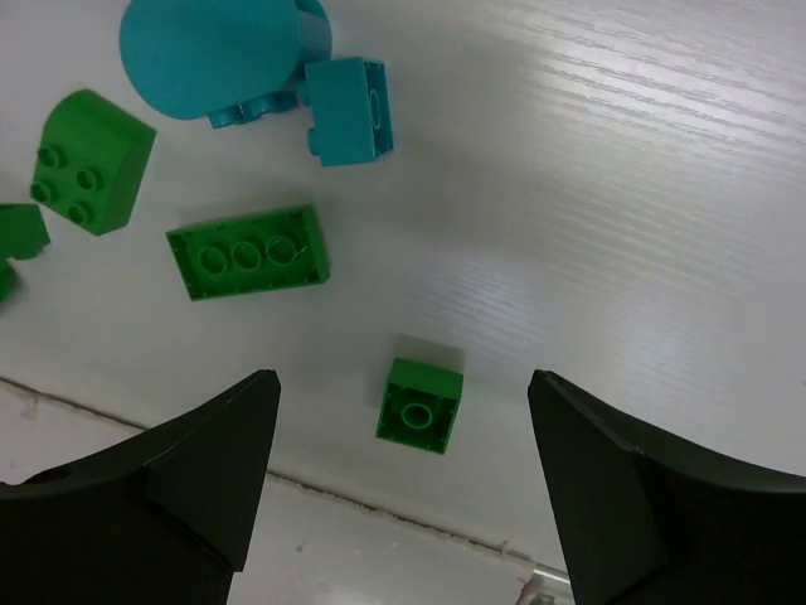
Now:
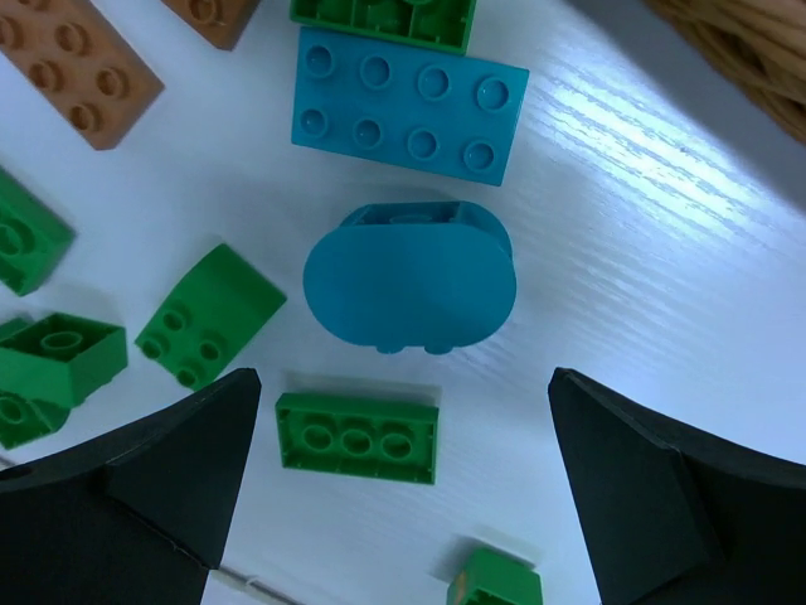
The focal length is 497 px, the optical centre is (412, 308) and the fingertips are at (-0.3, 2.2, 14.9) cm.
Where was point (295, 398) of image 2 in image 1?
[186, 227]
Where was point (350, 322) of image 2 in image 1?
[174, 87]
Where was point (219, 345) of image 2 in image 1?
[93, 173]
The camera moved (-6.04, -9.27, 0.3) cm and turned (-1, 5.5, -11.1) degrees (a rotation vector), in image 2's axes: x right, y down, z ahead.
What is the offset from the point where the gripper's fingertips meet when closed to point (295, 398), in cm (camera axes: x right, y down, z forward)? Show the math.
In image 1: (186, 227)
Lens distortion: small
Corrected for the turn = (186, 227) rotated by (1, -5.5, 11.1) degrees = (147, 165)
Disparity in y = 165 - 398 = -233 px
Pixels from centre = 165 - 308 = -143 px
Depth = (focal length * move down - pixels from centre * move ahead) / disparity = (497 * (-9.27) - (-143) * 0.3) / (-233) = (-4607.19 - (-42.9)) / (-233) = -4564.29 / (-233) = 19.6 cm
Right of the camera = (x - centre x) * depth / focal length = (295 - 412) * 19.6 / 497 = -4.6 cm
Down from the camera = (y - centre y) * depth / focal length = (398 - 308) * 19.6 / 497 = 3.5 cm
Offset = (right, down, depth) - fingertips = (-4.6, 3.5, 19.6) - (-0.3, 2.2, 14.9) = (-4.3, 1.3, 4.7) cm
Between the fingers? no
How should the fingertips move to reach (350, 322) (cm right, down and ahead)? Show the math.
In image 1: (174, 87)
Lens distortion: small
Corrected for the turn = (174, 87) rotated by (1, -5.5, 11.1) degrees = (162, 16)
Disparity in y = 16 - 322 = -306 px
Pixels from centre = 16 - 308 = -292 px
Depth = (focal length * move down - pixels from centre * move ahead) / disparity = (497 * (-9.27) - (-292) * 0.3) / (-306) = (-4607.19 - (-87.6)) / (-306) = -4519.59 / (-306) = 14.8 cm
Right of the camera = (x - centre x) * depth / focal length = (350 - 412) * 14.8 / 497 = -1.8 cm
Down from the camera = (y - centre y) * depth / focal length = (322 - 308) * 14.8 / 497 = 0.4 cm
Offset = (right, down, depth) - fingertips = (-1.8, 0.4, 14.8) - (-0.3, 2.2, 14.9) = (-1.5, -1.8, -0.1) cm
Between the fingers? maybe
